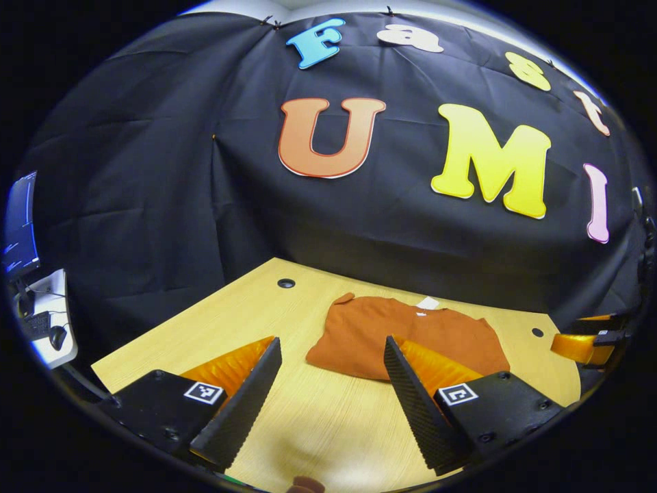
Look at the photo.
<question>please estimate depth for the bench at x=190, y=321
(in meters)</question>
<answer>The depth is 0.405 meters.</answer>
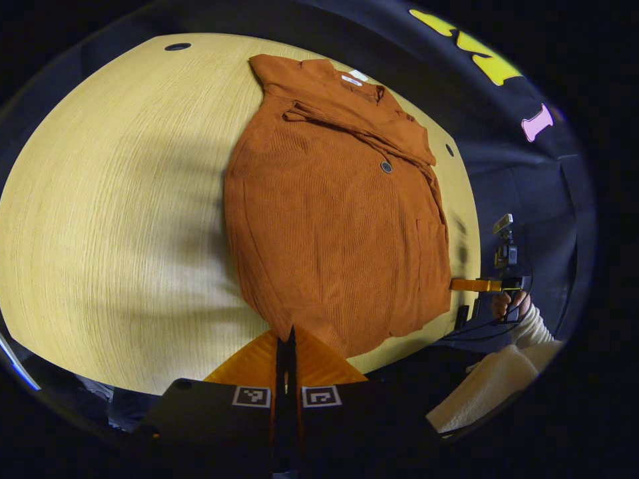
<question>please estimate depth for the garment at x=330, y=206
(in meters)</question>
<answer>The depth is 0.260 meters.</answer>
